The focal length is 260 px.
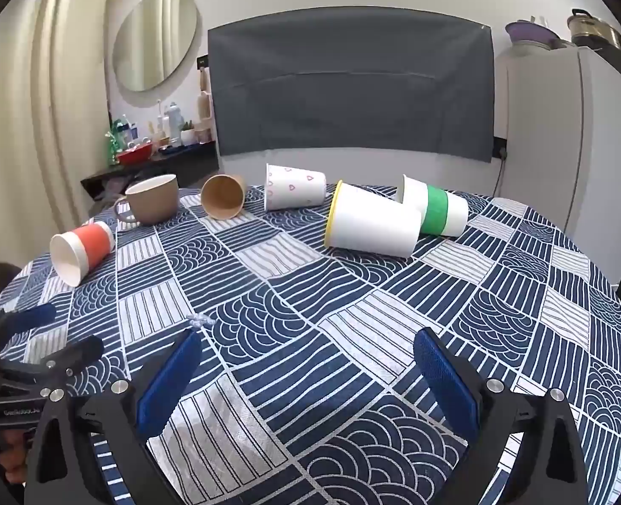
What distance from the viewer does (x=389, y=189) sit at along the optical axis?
1.557ft

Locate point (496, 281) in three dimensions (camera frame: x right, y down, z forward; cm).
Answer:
(19.8, 3.0, 22.5)

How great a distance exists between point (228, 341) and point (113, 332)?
0.394ft

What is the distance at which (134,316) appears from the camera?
0.666 feet

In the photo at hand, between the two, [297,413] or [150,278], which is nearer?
[297,413]

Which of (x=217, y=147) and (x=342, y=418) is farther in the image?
(x=217, y=147)

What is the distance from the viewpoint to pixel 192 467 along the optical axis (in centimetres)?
9.6

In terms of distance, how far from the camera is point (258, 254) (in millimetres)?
293

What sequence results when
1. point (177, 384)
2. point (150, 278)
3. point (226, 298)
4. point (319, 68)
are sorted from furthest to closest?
point (319, 68) > point (150, 278) > point (226, 298) > point (177, 384)

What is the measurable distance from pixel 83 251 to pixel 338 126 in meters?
0.91

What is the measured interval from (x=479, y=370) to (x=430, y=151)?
94.5 cm

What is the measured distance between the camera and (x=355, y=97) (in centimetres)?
83.2

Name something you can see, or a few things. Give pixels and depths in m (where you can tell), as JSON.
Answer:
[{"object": "small clear scrap", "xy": [199, 321]}, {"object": "brown mug", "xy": [153, 204], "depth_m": 0.370}]

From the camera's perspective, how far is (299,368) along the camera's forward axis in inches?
6.39

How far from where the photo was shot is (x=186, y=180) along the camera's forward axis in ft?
2.90

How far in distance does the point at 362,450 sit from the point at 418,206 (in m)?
0.25

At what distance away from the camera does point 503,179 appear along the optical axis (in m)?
0.84

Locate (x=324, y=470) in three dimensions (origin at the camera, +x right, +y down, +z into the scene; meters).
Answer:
(0.008, 0.113, 0.100)
